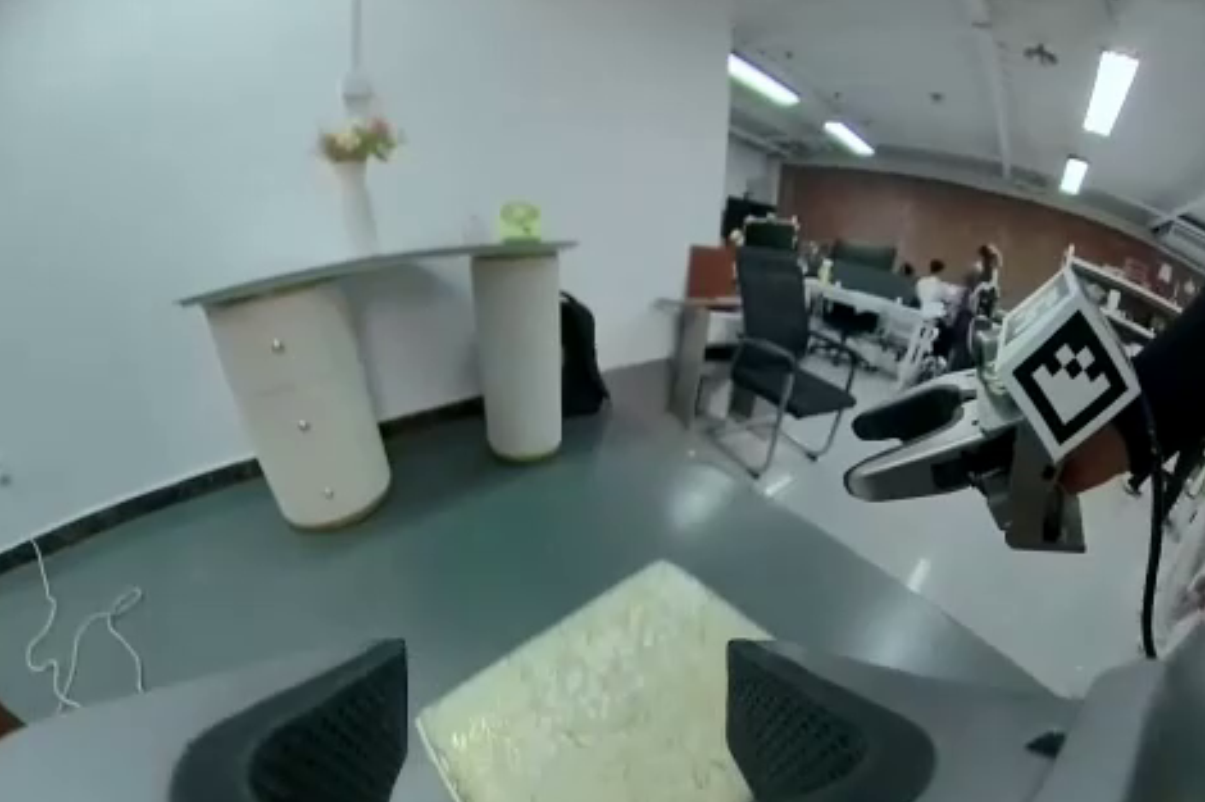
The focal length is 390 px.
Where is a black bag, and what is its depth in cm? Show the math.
Position in the image: (580, 377)
Endpoints: (583, 305), (586, 413)
Size in the image = sqrt((586 - 583)^2 + (413 - 305)^2) = 108 px
True size ≈ 48.6 cm
Distance from the camera = focal length * true size / size in the image = 390 * 48.6 / 108 = 175.5 cm
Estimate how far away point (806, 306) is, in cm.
201.4
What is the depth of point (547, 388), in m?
1.331
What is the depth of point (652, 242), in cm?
191.3
